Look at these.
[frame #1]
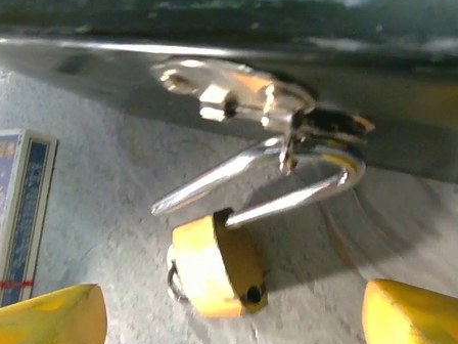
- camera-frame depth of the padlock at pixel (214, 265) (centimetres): 11.3
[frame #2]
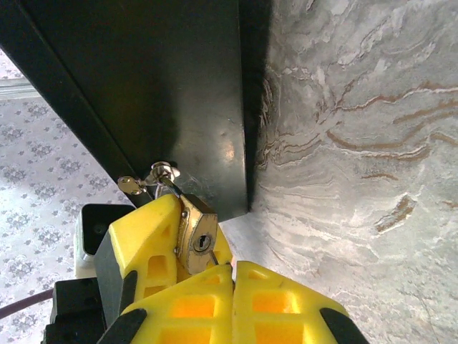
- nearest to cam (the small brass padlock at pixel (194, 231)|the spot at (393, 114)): spot at (393, 114)
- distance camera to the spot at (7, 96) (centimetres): 75.1
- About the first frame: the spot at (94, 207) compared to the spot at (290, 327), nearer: spot at (290, 327)
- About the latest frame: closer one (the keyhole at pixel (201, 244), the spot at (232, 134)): keyhole at pixel (201, 244)
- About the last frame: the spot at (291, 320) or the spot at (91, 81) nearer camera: spot at (291, 320)
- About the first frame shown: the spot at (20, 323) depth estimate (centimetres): 7.4
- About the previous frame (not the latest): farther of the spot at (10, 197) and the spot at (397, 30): spot at (10, 197)
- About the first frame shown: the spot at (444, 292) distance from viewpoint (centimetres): 10.0
